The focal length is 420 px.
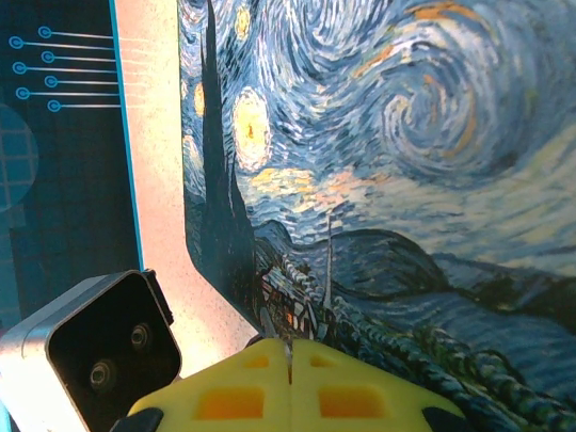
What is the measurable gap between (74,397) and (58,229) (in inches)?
23.46

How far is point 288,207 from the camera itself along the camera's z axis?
0.10 meters

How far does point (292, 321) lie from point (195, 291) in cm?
32.6

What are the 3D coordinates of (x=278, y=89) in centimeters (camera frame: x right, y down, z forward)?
(-0.2, -2.9, 9.6)

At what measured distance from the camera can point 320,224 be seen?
8.8cm

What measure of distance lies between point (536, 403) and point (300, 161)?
5.9 centimetres

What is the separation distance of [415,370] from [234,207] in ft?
0.23

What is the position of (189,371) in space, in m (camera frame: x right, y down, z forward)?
(-0.110, 0.173, 0.467)

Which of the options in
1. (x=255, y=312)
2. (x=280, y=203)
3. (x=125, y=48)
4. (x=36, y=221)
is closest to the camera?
(x=280, y=203)

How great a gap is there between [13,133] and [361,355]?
67.7cm

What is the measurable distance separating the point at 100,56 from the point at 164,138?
0.32 m

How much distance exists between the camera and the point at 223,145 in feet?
0.41

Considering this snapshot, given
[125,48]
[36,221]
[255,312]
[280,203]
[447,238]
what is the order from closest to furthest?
[447,238] → [280,203] → [255,312] → [125,48] → [36,221]

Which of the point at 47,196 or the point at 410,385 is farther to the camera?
the point at 47,196

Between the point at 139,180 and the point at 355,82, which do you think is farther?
the point at 139,180

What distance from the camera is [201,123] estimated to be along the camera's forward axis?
141 mm

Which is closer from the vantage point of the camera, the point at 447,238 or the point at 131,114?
the point at 447,238

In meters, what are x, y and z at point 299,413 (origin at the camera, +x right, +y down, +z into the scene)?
(0.002, 0.029, 0.063)

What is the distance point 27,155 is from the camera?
0.61 metres

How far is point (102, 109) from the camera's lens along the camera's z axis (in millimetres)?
659

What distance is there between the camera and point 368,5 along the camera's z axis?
0.07 metres

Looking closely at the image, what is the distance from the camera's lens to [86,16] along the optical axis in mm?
642

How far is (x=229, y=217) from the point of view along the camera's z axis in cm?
12.8
